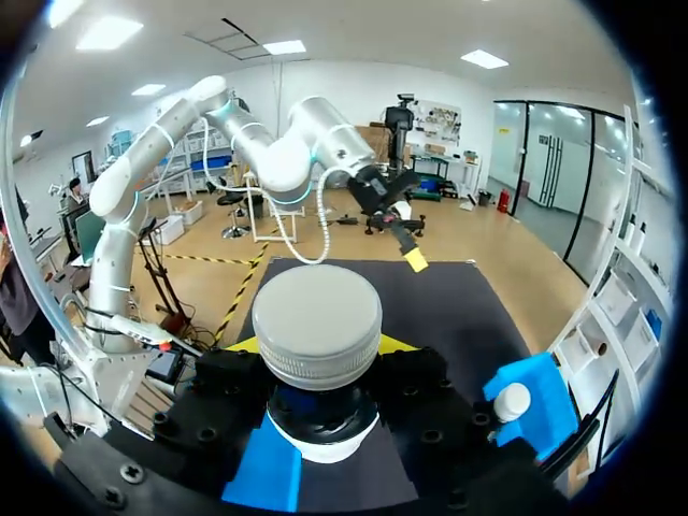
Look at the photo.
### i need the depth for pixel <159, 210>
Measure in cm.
290.9

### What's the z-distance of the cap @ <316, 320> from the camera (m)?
0.071

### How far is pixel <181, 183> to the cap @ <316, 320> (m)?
4.592

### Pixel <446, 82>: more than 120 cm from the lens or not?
yes

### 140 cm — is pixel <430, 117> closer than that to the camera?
no

